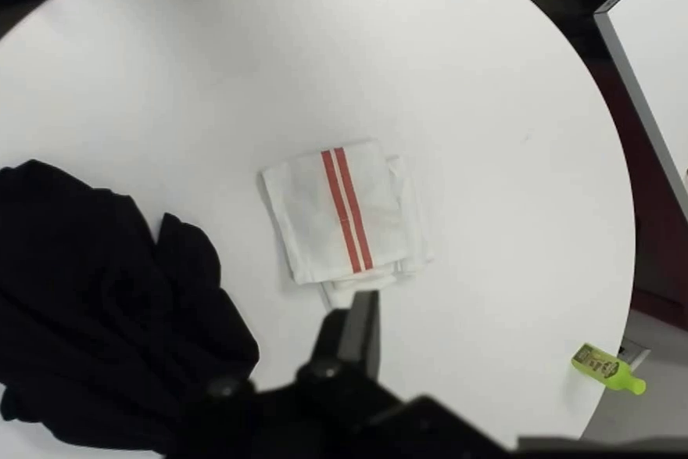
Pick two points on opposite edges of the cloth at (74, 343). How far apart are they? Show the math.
True span ~ 22.2 cm
Endpoints: (43, 423), (131, 198)
Apparent span = sqrt((131 - 43)**2 + (423 - 198)**2) = 242 px
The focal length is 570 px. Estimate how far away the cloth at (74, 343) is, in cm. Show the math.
Depth = focal length * true span / apparent span = 570 * 22.2 / 242 = 52.3 cm
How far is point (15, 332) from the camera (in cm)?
50.8
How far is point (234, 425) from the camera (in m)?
0.10
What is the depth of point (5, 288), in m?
0.50
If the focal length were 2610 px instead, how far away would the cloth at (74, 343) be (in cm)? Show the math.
Depth = focal length * true span / apparent span = 2610 * 22.2 / 242 = 239.4 cm
